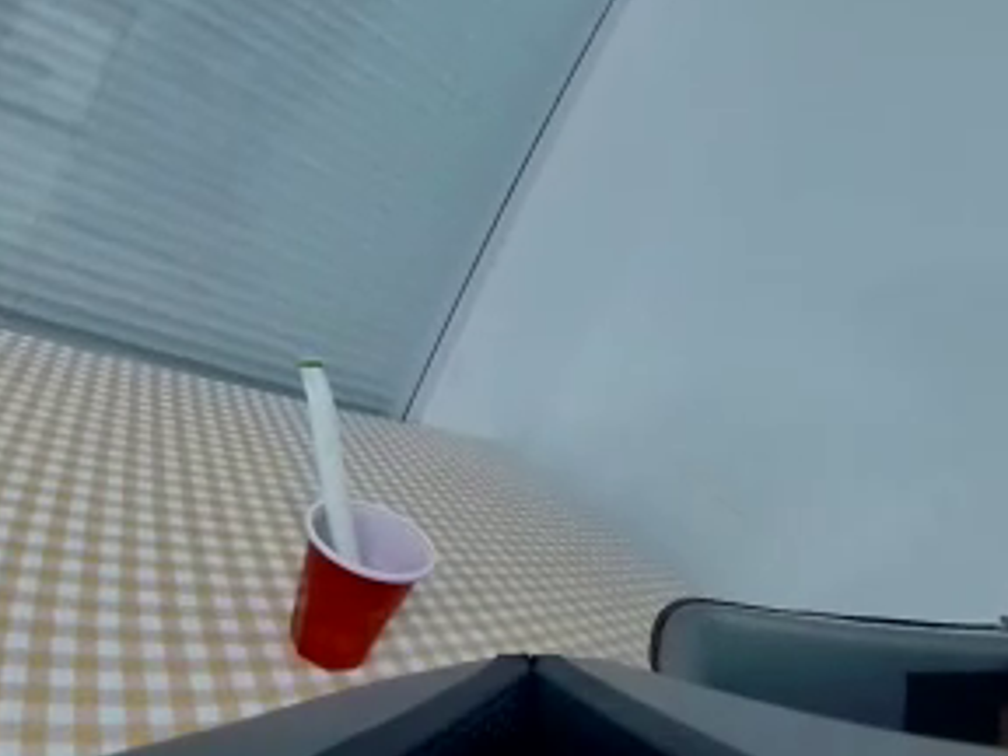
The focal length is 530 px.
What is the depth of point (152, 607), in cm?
23.0
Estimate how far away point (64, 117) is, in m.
0.376
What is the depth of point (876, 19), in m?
0.492
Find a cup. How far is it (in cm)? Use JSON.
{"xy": [344, 607], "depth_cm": 24.8}
